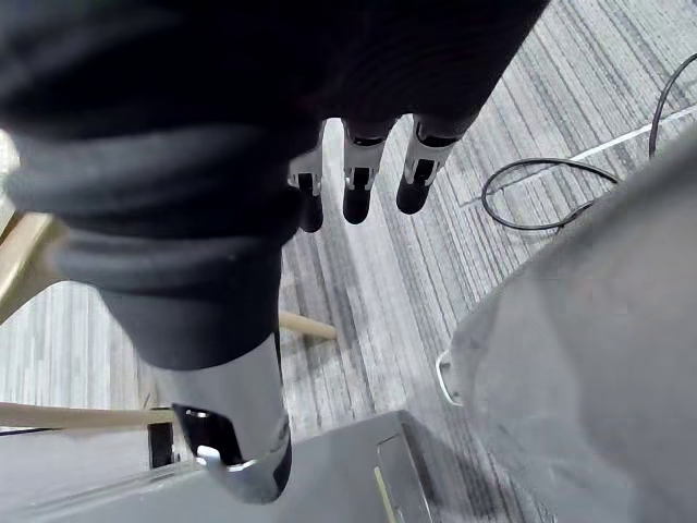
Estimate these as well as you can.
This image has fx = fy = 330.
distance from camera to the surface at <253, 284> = 5.8 cm
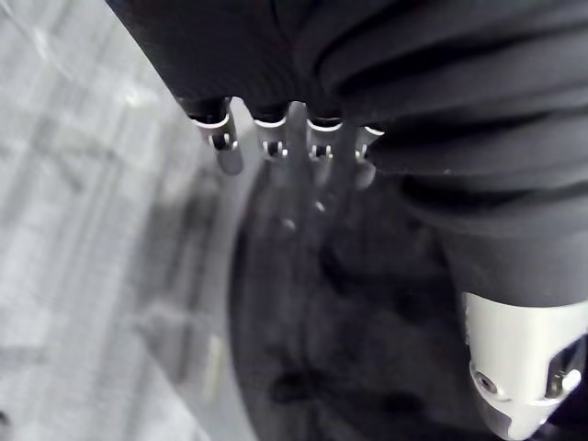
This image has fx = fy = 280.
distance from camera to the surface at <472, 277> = 6.5 cm
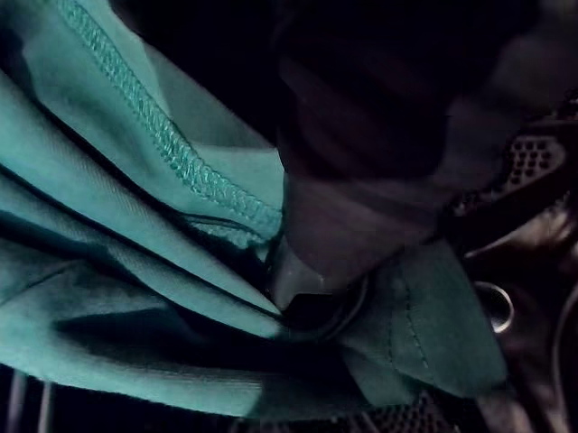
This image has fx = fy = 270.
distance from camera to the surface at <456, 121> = 4.5 cm
